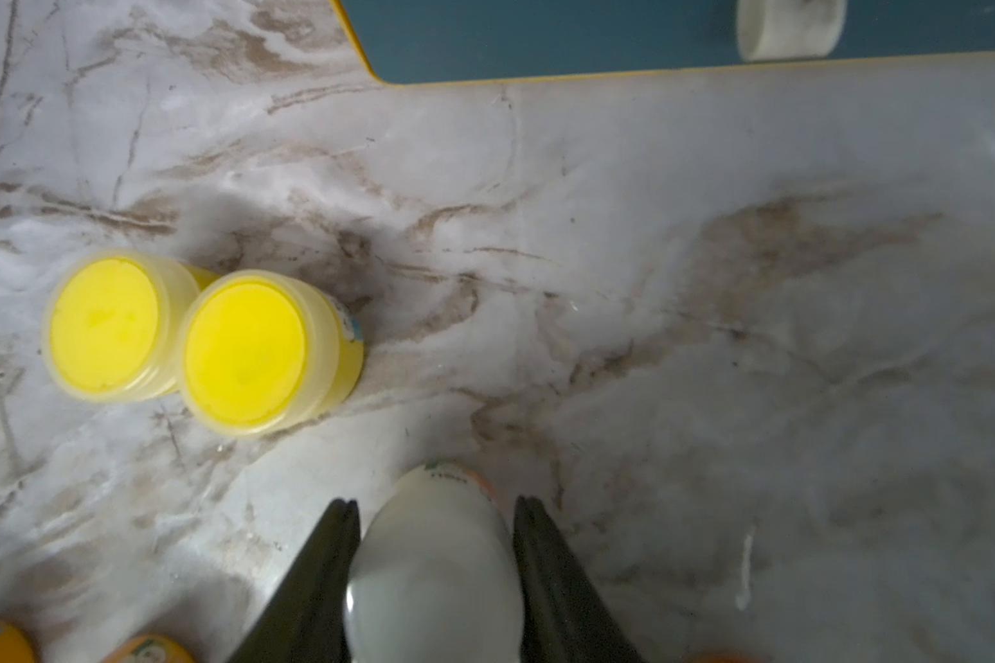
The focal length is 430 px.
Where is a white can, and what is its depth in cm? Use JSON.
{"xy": [435, 594], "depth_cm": 6.9}
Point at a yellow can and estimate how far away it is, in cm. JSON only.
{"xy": [272, 343], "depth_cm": 9.2}
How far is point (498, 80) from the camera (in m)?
0.13
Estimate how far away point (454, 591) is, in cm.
7.0
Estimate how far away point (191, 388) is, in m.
0.09
